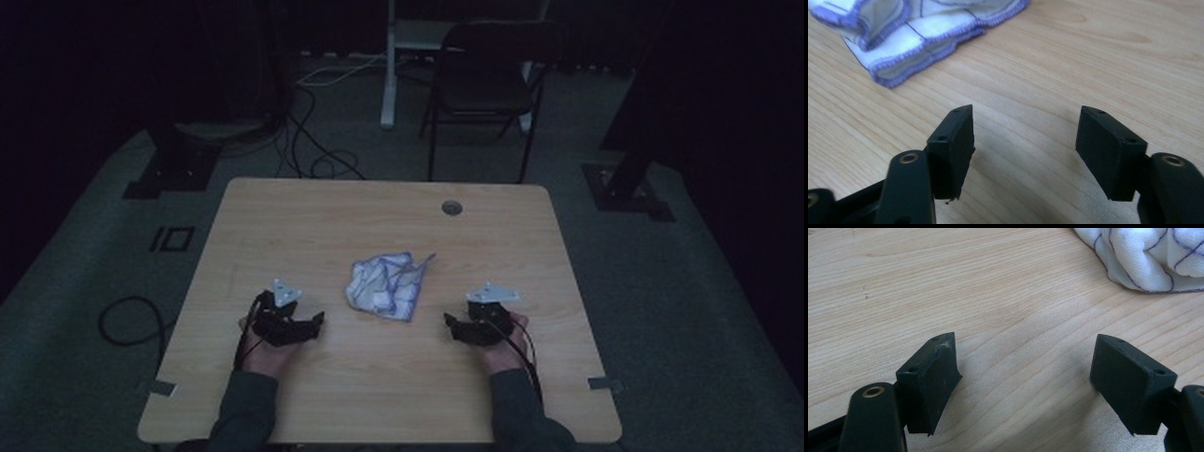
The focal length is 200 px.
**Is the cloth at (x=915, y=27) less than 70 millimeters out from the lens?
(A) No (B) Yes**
(A)

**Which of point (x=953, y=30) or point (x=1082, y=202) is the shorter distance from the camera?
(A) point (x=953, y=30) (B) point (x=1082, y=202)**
(B)

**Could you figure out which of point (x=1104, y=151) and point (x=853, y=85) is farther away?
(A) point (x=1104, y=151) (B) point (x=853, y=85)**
(B)

